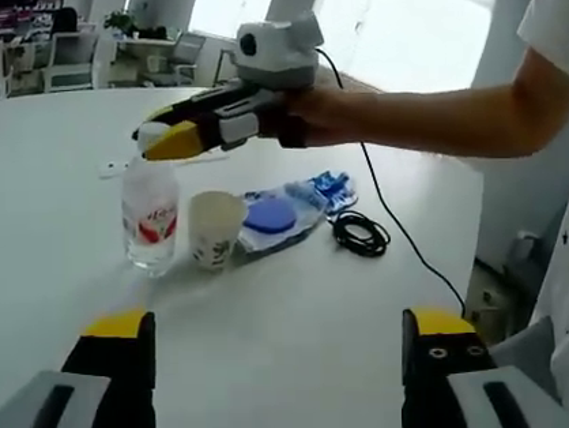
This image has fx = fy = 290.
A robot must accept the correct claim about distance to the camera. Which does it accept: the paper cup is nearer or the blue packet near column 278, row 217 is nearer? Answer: the paper cup is nearer
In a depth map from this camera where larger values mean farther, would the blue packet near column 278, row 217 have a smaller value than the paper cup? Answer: no
